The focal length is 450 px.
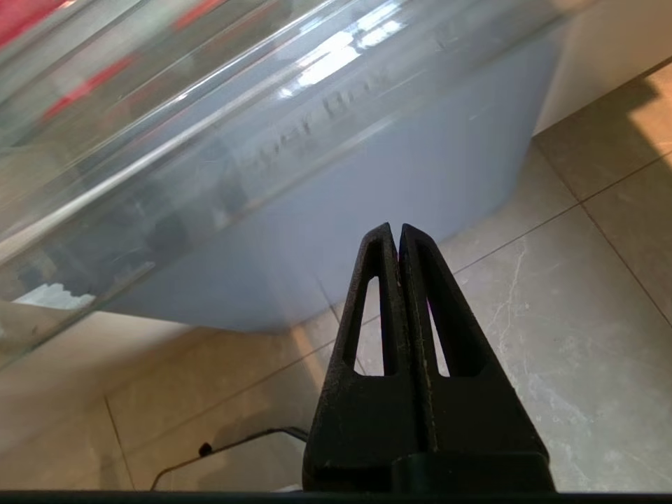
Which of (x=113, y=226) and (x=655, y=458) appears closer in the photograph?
(x=113, y=226)

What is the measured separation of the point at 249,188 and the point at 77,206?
0.498 ft

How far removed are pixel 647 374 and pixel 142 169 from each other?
1.022 metres

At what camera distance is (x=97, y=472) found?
1.201m

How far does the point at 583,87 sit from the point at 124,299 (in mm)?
846

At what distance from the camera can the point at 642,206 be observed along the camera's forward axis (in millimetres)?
967

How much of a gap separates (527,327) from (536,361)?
0.074 metres

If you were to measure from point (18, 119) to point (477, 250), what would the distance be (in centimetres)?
89.9

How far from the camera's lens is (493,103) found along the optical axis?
54.3 cm

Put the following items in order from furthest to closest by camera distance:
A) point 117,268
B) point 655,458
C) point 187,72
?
point 655,458, point 117,268, point 187,72

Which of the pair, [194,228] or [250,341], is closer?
[194,228]

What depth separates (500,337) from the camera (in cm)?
98.7

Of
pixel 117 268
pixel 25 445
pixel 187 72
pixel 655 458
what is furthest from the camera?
pixel 25 445

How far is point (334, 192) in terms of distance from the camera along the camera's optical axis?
554 mm

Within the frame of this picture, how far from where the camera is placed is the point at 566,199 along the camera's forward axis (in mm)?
1007

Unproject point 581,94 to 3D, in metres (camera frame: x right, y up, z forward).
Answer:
(0.472, 0.304, 0.844)

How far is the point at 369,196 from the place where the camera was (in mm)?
610

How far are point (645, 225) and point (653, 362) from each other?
0.965 feet

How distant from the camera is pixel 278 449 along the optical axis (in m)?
0.804

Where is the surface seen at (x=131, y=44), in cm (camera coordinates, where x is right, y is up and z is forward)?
(-14.6, 14.8, 33.0)

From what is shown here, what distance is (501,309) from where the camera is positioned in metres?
1.000

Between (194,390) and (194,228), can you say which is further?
(194,390)

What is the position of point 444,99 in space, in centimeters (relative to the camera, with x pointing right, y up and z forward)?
(11.6, 16.4, 48.2)
